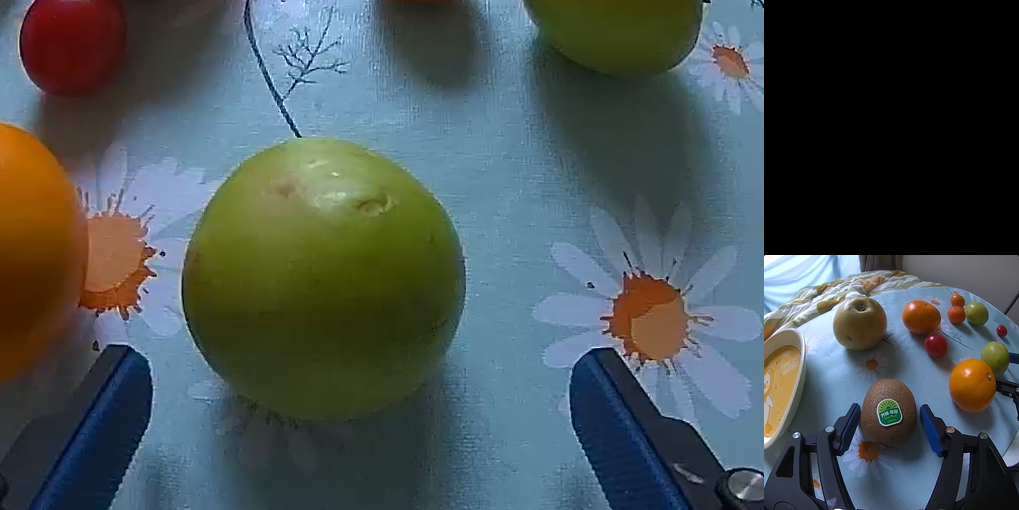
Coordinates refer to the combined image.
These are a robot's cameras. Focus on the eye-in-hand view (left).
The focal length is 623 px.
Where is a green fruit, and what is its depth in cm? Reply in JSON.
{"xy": [323, 277], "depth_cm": 9.3}
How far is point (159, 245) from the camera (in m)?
0.144
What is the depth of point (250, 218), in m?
0.099
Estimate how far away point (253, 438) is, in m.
0.124
